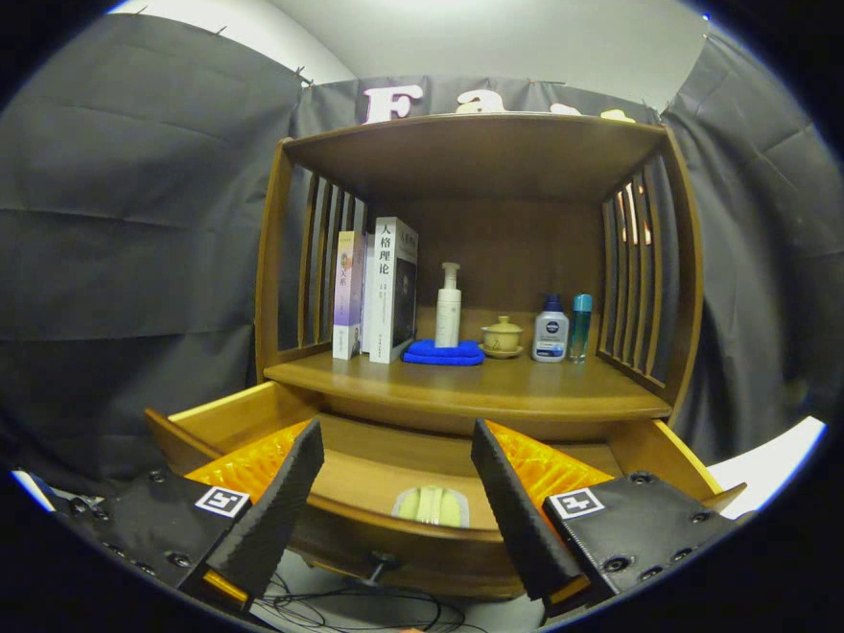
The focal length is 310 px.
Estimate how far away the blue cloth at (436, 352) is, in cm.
52.1
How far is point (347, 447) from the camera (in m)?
0.391
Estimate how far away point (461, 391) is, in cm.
37.3
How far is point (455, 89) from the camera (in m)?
1.222
